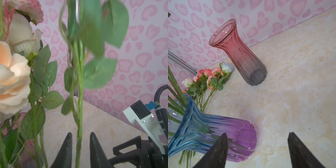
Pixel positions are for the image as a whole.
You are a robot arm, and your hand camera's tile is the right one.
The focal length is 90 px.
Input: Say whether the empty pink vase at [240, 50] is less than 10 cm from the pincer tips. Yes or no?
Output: No.
